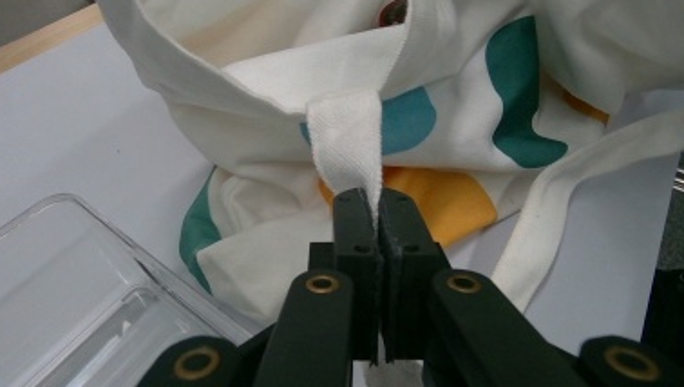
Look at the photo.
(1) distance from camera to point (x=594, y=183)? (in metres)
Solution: About 0.243 metres.
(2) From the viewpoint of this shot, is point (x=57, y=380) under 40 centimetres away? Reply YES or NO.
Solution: YES.
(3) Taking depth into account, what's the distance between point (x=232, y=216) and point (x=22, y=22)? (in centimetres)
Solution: About 202.6 centimetres.
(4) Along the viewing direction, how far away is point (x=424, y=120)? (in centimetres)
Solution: About 19.9 centimetres.
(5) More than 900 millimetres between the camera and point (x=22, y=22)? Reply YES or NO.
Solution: YES.
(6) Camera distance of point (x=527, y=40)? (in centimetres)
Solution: About 22.0 centimetres.
